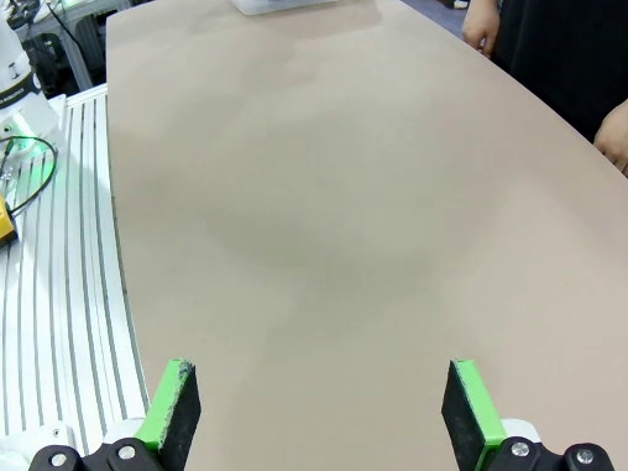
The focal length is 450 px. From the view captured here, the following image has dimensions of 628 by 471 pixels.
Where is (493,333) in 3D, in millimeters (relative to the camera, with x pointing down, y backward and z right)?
(83, -356, 155)

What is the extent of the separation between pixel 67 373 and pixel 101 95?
27.95 inches

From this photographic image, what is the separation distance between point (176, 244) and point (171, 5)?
0.743 m

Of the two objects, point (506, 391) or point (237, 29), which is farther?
point (237, 29)

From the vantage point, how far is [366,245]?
424 mm

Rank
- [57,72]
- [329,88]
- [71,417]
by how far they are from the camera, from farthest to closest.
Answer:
1. [57,72]
2. [329,88]
3. [71,417]

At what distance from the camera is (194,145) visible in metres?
0.540

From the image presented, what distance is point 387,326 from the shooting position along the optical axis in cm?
36.7

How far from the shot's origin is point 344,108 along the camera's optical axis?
0.573 m

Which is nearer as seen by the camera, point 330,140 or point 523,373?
point 523,373

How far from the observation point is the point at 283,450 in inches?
11.92

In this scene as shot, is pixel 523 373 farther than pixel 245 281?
No

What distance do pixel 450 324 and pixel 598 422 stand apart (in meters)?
0.160

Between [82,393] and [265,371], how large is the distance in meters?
0.296

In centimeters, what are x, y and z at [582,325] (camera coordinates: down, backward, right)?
(8.0, -35.3, 24.8)

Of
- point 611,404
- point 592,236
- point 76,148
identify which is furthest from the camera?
point 76,148

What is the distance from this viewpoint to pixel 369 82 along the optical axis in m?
0.615

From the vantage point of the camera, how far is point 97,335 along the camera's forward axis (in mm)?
533

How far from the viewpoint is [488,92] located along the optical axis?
1.953ft

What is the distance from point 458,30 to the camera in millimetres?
2749

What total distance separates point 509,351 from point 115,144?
21.07 inches

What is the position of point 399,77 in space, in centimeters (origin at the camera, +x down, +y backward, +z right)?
(-23.4, -62.3, 12.7)

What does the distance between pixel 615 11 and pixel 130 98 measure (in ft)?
2.518
